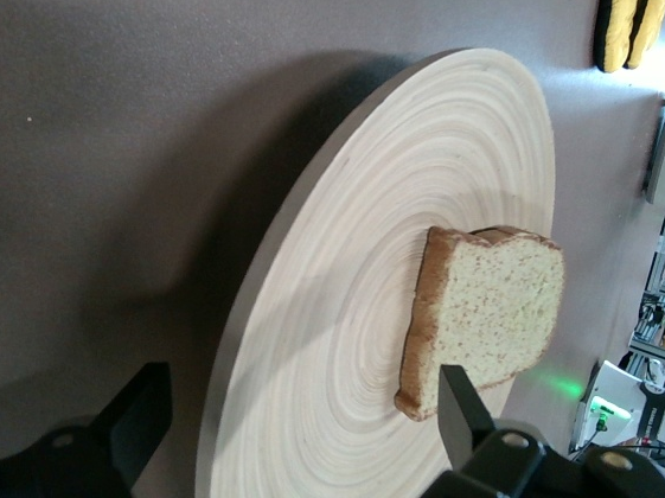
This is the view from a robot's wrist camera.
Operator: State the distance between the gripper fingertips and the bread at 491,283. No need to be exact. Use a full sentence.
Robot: Measured at the fingertips, my distance to the bread at 491,283 is 17 cm.
